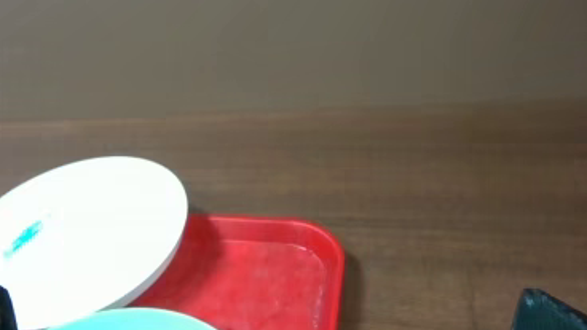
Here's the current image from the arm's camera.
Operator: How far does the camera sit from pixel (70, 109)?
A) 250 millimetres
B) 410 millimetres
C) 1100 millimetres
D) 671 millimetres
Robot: D
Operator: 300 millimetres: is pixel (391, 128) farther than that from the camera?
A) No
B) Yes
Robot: B
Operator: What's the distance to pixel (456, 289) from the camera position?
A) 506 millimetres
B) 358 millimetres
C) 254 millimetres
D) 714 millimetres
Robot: B
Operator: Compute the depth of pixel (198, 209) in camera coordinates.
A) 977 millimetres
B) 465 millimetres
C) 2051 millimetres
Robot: B
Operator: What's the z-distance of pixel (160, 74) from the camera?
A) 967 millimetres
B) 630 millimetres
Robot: B
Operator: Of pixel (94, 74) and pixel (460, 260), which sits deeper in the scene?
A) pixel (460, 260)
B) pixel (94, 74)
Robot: B
